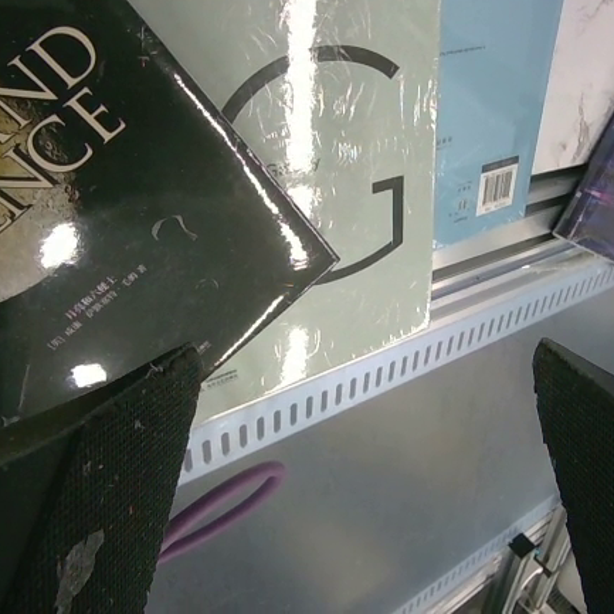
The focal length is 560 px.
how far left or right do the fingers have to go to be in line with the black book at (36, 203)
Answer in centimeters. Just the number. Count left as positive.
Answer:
+9.9
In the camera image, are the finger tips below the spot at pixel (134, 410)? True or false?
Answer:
False.
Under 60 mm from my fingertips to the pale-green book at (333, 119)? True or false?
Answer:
False.
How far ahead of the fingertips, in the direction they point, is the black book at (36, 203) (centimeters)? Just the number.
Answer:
4.2
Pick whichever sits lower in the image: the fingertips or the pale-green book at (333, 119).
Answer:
The fingertips.
